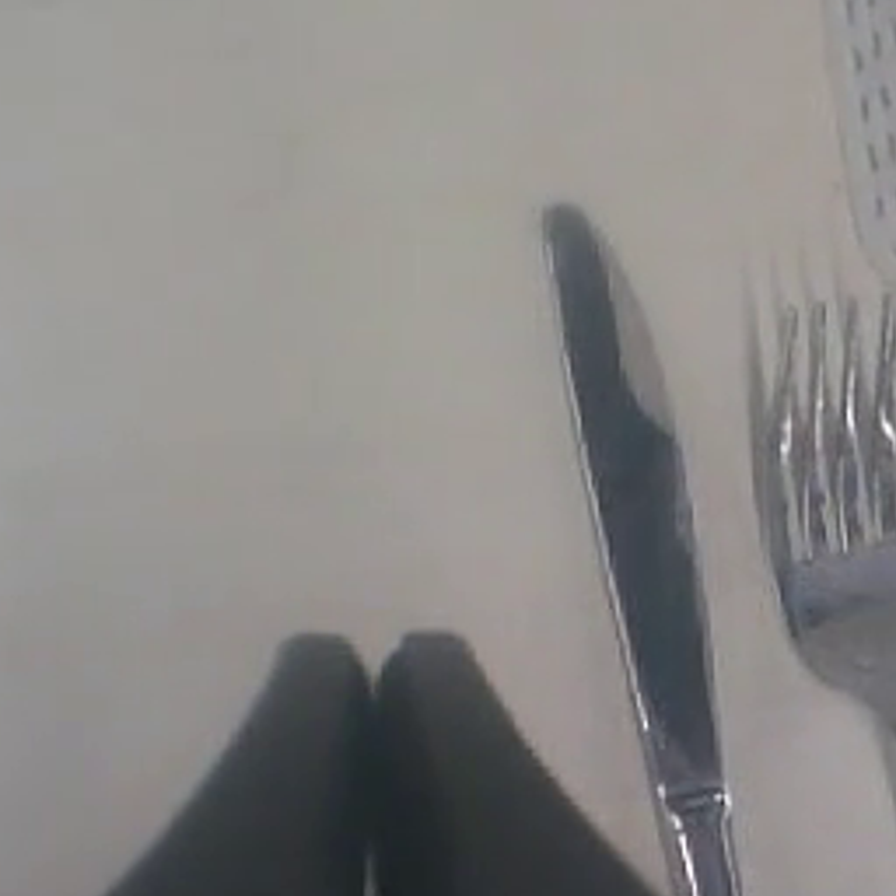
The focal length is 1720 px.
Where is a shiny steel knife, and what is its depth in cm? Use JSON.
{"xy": [638, 484], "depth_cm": 28.8}
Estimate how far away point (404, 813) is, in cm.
8.8
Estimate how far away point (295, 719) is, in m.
0.10
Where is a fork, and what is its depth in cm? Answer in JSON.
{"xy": [824, 428], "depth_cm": 29.6}
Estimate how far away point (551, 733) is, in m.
0.28
